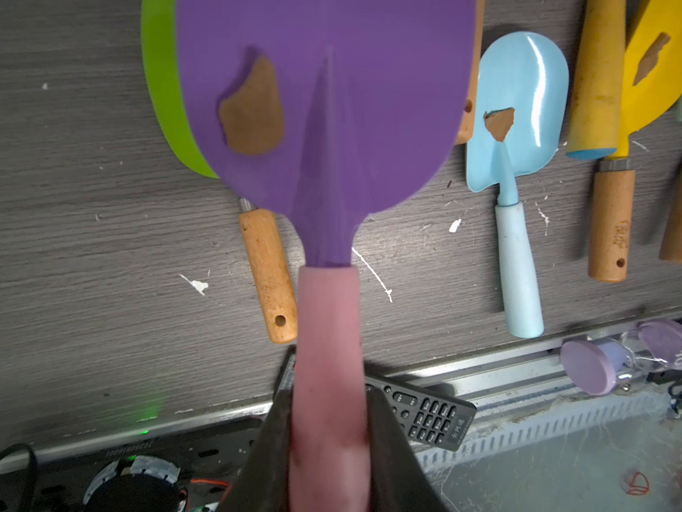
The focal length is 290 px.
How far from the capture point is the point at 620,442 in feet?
1.212

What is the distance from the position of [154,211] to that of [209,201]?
3.3 cm

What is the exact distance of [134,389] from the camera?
20.0cm

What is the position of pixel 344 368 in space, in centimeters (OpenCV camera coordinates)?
(0.1, 2.6, 7.3)

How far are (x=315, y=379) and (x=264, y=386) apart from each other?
0.575 feet

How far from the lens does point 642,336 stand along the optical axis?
0.984 feet

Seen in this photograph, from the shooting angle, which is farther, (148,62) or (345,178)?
(148,62)

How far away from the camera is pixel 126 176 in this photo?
15.6 centimetres

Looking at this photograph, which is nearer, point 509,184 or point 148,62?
point 148,62

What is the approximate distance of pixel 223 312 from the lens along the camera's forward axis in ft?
0.649

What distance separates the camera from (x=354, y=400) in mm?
74

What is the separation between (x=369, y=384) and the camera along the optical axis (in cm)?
23.1

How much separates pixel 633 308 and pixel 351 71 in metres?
0.377

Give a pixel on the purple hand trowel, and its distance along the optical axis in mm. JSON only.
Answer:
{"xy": [324, 110], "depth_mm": 70}

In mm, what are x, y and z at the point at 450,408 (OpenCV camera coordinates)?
(93, 122, 256)

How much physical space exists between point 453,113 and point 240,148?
0.056 meters

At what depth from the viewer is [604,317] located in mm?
294

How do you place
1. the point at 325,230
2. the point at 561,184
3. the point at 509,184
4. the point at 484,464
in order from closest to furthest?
the point at 325,230, the point at 509,184, the point at 561,184, the point at 484,464
